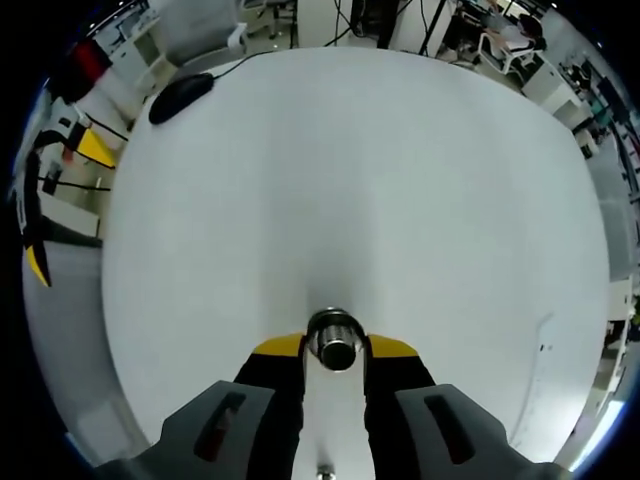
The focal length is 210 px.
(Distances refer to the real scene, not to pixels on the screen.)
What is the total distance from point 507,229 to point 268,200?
0.250 meters

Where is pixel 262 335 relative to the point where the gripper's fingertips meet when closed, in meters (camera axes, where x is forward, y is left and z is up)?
(0.027, 0.056, -0.011)

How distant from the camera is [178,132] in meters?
0.188

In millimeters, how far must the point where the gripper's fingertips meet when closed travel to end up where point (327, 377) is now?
51

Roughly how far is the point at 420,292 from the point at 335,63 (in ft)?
0.970

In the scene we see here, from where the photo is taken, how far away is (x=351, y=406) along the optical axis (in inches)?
5.59

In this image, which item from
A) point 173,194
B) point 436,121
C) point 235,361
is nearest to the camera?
point 235,361

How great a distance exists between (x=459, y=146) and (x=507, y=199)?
86 mm

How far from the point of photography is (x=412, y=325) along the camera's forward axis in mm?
156

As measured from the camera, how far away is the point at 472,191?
0.587 ft

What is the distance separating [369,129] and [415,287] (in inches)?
6.13

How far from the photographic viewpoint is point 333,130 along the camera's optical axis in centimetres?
18.6

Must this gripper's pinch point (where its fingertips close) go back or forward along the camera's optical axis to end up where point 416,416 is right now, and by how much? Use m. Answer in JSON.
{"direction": "back", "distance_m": 0.084}

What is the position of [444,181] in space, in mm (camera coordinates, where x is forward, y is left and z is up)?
(179, -114, 62)

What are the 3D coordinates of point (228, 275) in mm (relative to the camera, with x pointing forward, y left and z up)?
(161, 82, -26)

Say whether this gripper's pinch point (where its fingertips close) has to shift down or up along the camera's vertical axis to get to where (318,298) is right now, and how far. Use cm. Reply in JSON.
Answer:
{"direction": "up", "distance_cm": 2.0}

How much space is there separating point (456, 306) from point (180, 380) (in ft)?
0.900

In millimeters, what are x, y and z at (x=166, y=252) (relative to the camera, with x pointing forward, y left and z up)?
(163, 156, -8)

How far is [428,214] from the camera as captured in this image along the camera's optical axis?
17.3 cm

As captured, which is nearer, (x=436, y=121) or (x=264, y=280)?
(x=264, y=280)

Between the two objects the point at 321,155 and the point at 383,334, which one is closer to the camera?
the point at 383,334

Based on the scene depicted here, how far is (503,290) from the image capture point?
0.528ft

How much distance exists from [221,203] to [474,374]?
0.975 ft

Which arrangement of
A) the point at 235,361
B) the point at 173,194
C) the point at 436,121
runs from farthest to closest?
the point at 436,121 → the point at 173,194 → the point at 235,361

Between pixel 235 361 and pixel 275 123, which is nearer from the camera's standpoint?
pixel 235 361

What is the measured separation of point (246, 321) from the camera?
0.507ft

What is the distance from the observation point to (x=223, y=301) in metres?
0.157
